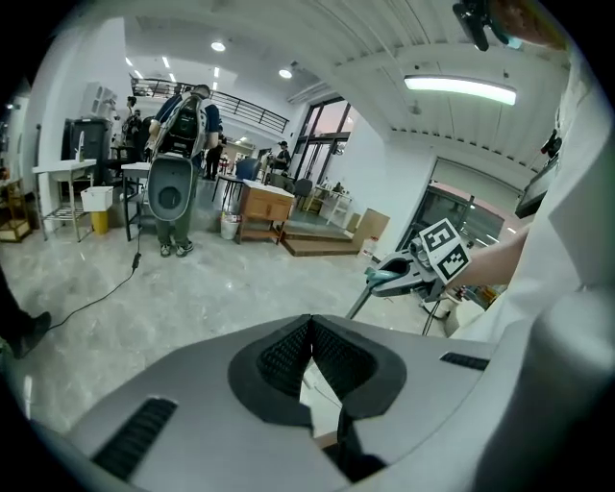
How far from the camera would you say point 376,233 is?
3.189 metres

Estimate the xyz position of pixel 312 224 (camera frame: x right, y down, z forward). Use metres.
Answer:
(0.099, -0.384, 3.083)

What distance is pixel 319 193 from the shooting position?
3.884 m

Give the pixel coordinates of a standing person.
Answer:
[182,143]

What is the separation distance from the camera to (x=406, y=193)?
272.7cm

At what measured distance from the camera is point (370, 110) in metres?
2.414

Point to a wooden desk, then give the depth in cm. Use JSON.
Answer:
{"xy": [264, 207], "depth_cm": 179.5}

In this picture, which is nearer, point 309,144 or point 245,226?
point 245,226

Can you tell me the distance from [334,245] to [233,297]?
2.148 meters

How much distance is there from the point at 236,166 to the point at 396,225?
332.7 centimetres

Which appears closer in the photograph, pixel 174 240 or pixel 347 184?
pixel 174 240

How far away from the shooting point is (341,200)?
339.1 centimetres

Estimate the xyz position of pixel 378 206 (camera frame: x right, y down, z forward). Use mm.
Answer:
(1639, -854, 3199)

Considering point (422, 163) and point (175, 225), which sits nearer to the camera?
point (175, 225)

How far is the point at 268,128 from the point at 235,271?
19.991ft

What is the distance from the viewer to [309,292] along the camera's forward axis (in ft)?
4.971

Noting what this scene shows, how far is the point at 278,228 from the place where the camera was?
7.819 feet

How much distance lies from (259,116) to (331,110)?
2761 mm

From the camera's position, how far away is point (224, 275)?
4.133 ft
